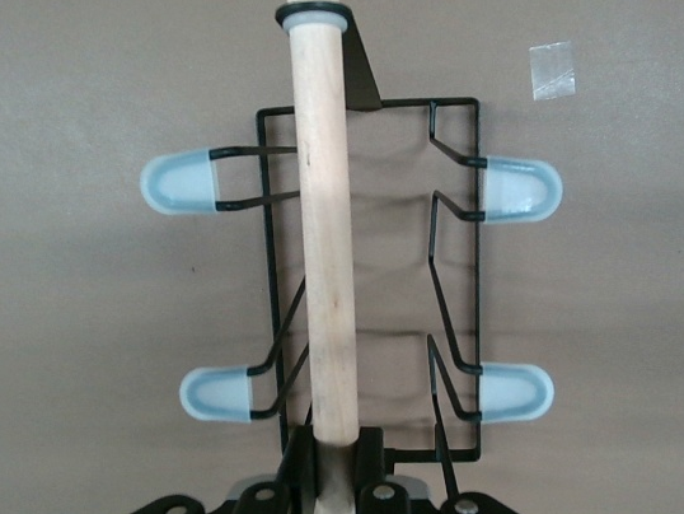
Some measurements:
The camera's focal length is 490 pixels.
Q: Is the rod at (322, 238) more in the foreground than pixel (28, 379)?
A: Yes.
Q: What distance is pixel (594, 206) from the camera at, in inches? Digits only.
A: 11
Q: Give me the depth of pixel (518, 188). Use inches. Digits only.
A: 5
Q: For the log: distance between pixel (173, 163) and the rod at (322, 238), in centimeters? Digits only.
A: 6
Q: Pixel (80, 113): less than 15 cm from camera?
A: No.
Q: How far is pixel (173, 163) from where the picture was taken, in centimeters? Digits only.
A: 16
